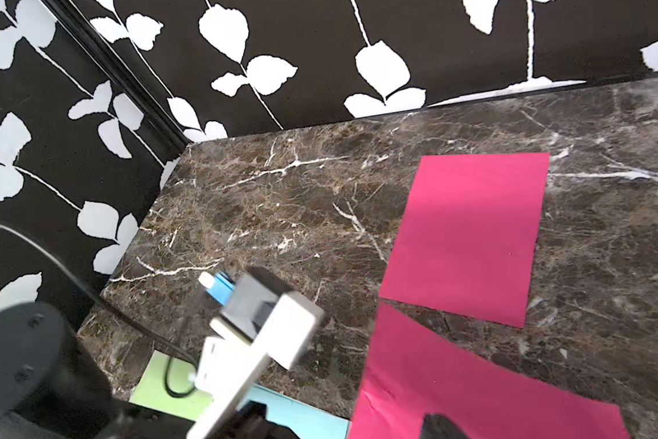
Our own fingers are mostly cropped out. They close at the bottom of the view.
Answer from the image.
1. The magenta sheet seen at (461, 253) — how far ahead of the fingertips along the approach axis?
31.5 centimetres
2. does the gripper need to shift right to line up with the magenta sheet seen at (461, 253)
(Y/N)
Y
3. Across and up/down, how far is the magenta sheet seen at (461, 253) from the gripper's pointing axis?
right by 21.3 centimetres; down by 15.3 centimetres
